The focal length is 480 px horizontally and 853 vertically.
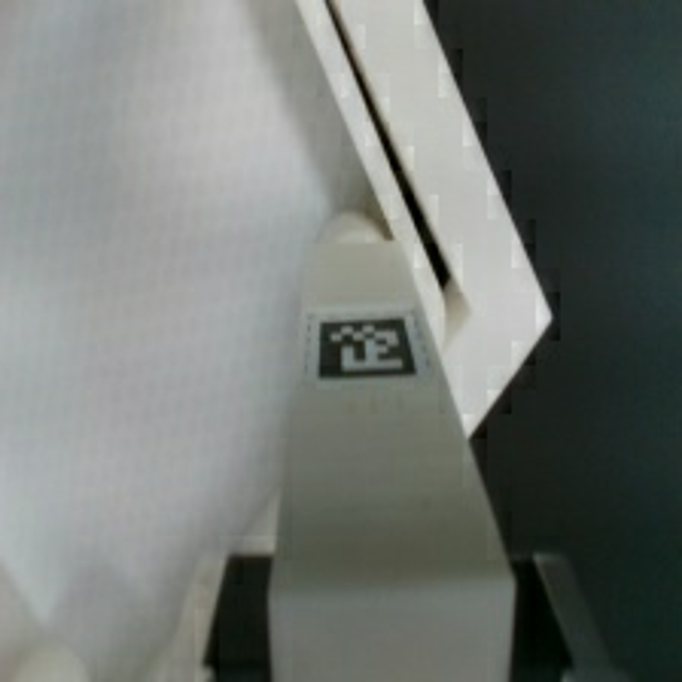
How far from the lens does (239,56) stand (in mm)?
171

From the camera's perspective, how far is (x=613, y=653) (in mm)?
221

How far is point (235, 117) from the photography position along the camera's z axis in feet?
0.573

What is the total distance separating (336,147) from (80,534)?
136mm

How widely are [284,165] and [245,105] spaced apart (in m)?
0.018

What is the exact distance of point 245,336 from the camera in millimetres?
188

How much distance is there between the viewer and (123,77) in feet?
0.557

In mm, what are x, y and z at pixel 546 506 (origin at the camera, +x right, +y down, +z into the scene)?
(86, 41, 208)

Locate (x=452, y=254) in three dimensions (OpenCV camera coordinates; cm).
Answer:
(3.5, -1.5, 16.0)

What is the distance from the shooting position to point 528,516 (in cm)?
20.8

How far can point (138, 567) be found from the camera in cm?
20.0

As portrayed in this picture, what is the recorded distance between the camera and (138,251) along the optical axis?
0.591ft

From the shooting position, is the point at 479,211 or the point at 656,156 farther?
the point at 656,156

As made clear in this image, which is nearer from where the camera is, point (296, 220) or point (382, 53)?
point (382, 53)

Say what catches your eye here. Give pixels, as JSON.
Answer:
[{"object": "gripped leg", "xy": [366, 519]}, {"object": "square tag", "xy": [366, 345]}]

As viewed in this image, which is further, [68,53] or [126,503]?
[126,503]

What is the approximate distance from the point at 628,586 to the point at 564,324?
79mm

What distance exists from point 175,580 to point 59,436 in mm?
55
